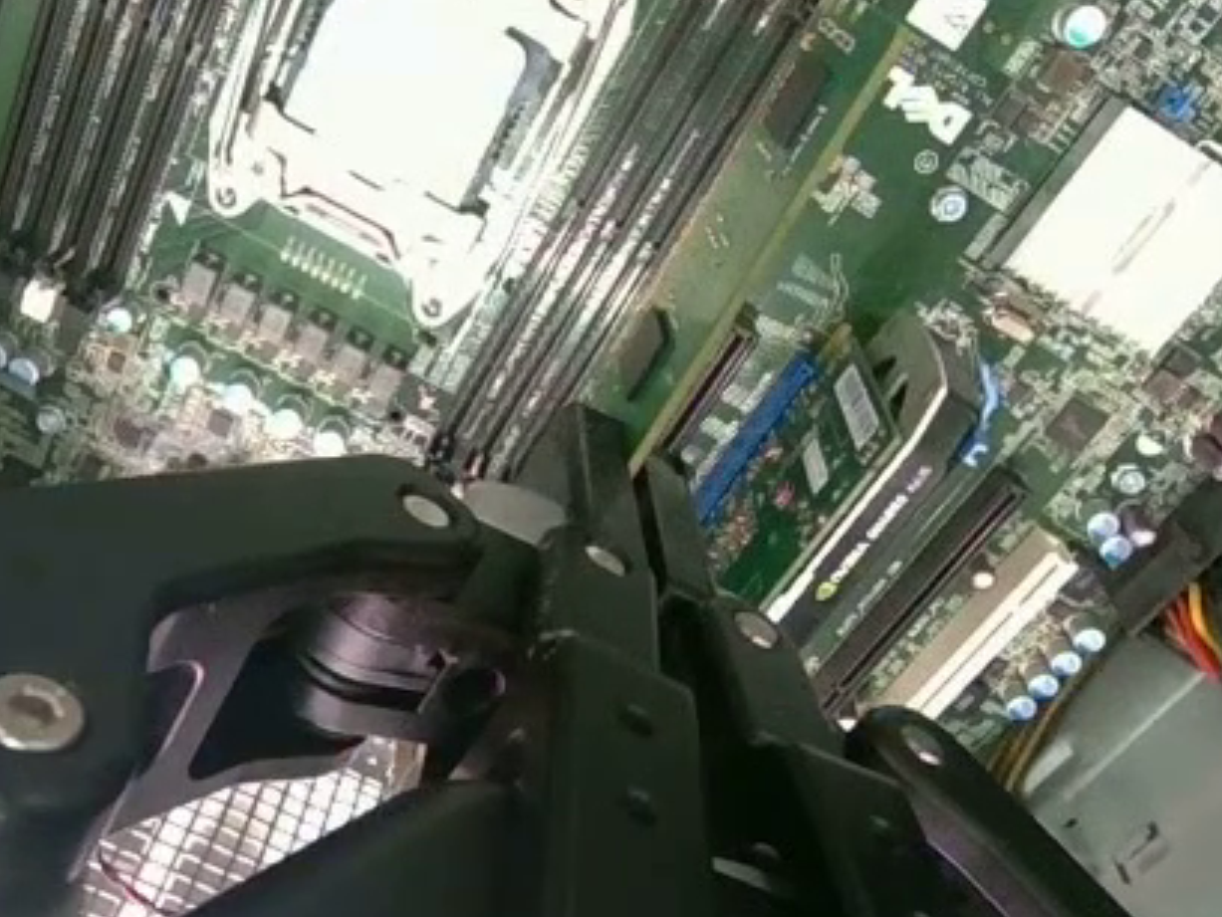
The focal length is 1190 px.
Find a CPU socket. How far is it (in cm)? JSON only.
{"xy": [428, 43], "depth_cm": 25.7}
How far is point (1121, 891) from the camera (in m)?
0.288
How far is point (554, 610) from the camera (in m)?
0.112
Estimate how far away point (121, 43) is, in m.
0.269
